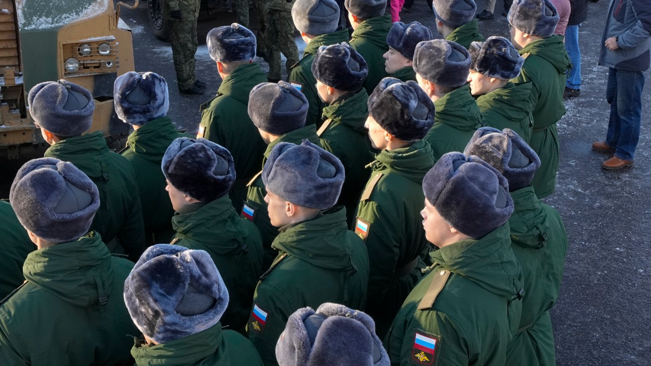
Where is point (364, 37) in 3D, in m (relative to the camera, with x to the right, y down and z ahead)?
(0.26, -0.99, 5.81)

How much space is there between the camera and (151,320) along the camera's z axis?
81.5 inches

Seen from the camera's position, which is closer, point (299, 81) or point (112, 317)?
point (112, 317)

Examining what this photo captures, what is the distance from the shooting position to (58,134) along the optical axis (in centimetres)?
351

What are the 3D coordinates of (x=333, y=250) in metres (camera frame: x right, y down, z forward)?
(0.02, 0.22, 2.84)

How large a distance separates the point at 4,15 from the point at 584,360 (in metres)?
4.28

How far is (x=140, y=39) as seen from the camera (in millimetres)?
10515

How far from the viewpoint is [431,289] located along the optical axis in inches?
104

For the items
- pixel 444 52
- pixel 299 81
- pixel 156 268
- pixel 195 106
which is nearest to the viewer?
pixel 156 268

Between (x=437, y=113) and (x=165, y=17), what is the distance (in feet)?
19.5

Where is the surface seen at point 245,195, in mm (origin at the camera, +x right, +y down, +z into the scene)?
(-447, 71, 4686)

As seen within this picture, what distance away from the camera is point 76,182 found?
98.1 inches

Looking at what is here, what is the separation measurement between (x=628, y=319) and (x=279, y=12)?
496 centimetres

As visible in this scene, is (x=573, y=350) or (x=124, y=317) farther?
(x=573, y=350)

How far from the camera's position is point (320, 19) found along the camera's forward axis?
5.39 m

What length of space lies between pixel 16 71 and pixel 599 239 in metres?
4.22

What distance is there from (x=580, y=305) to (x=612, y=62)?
99.1 inches

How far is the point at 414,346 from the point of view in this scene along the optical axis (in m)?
2.57

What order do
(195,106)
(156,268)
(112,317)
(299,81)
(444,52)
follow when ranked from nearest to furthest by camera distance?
(156,268) < (112,317) < (444,52) < (299,81) < (195,106)

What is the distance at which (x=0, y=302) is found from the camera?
2.55 metres

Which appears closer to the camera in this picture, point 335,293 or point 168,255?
point 168,255

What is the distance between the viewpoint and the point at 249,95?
407cm

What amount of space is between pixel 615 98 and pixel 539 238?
4.52 meters
